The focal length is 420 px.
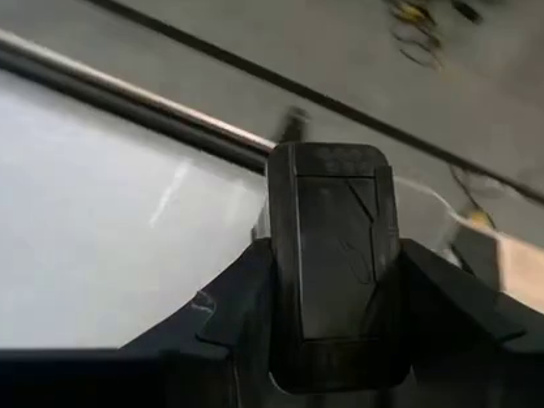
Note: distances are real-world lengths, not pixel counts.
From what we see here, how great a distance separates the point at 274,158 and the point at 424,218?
0.269 m

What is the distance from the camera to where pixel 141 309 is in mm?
303

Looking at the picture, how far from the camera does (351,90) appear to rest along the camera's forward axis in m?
1.704

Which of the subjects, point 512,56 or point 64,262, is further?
point 512,56

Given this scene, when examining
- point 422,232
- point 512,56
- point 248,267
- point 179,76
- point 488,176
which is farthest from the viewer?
point 512,56

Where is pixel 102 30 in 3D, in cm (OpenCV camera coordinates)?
(-58.7, -60.5, 150.4)

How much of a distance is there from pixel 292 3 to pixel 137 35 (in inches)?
29.74

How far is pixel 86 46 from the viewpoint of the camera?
4.773 ft

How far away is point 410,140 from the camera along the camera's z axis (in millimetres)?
1649

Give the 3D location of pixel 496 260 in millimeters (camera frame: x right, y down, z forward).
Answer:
(207, 52, 377)

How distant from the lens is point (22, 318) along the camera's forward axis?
28.1 cm

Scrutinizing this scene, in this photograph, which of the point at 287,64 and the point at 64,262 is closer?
the point at 64,262

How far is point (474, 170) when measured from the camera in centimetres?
166.2

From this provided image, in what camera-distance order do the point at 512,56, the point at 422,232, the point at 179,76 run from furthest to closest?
1. the point at 512,56
2. the point at 179,76
3. the point at 422,232

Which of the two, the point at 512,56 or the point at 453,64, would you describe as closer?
the point at 453,64

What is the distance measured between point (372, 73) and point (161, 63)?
2.877ft

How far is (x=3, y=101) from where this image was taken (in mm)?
352

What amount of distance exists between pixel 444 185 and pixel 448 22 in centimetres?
116.9

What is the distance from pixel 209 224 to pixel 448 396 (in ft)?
0.932

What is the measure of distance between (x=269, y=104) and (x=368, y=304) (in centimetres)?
148.9

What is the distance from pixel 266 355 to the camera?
0.085m

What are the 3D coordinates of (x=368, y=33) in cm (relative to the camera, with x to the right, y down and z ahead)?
(45.6, -80.7, 195.2)

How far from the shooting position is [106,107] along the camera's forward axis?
372 millimetres
